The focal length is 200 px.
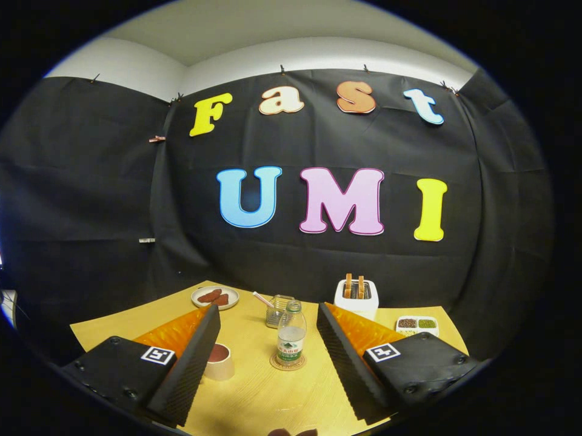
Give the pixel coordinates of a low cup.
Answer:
(219, 361)

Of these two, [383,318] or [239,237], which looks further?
[239,237]

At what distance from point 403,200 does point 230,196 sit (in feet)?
2.480

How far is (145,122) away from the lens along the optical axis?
34.32 inches

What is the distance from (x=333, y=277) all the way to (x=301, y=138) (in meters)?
0.688

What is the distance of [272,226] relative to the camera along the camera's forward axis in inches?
32.72

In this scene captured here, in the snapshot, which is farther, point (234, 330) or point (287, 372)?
point (234, 330)

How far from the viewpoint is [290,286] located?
2.663 ft

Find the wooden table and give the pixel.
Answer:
[264,393]

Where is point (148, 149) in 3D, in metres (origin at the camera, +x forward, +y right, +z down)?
(0.932, -0.863, -0.510)

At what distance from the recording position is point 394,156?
71.8 centimetres

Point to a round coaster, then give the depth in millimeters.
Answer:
(297, 366), 322 millimeters

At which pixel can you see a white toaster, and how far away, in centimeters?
[356, 297], 48.7 centimeters

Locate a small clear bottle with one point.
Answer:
(291,333)

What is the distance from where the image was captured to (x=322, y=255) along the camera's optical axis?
776 millimetres

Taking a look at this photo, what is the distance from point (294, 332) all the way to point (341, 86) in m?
1.157

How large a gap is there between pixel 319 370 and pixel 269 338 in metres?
0.201

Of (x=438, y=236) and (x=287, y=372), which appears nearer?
(x=287, y=372)

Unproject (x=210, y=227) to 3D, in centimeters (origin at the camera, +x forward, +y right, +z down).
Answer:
(91.4, -39.1, 5.1)

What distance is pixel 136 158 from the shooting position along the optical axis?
2.821ft

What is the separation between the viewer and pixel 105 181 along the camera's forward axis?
26.94 inches

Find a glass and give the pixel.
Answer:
[277,310]

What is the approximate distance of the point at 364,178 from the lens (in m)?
0.744
